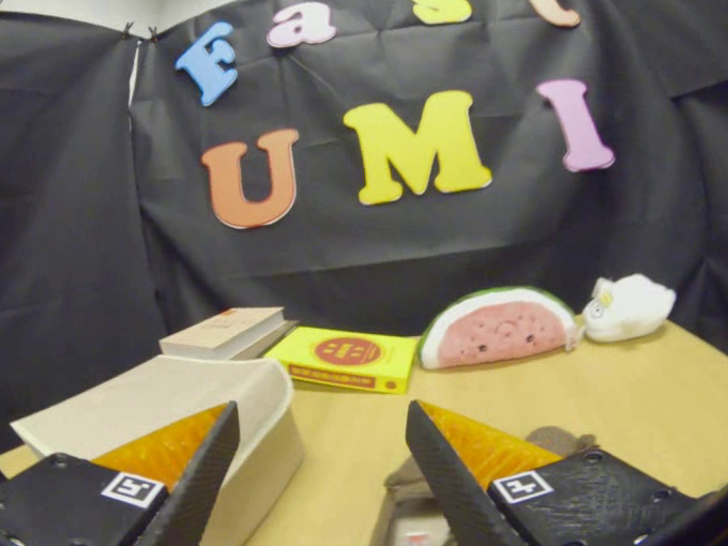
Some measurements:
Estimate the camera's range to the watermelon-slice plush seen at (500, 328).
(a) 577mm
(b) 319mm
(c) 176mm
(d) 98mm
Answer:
(a) 577mm
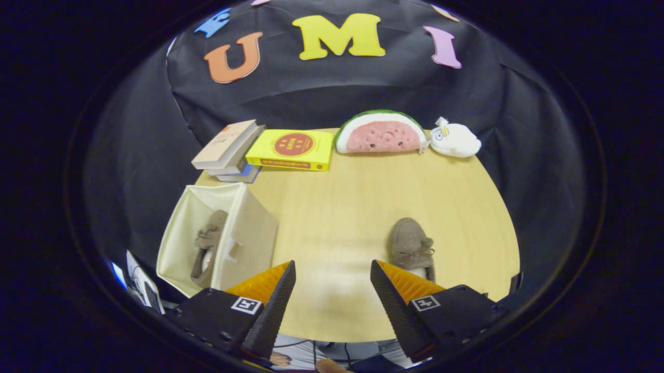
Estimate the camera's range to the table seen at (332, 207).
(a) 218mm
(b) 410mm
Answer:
(b) 410mm
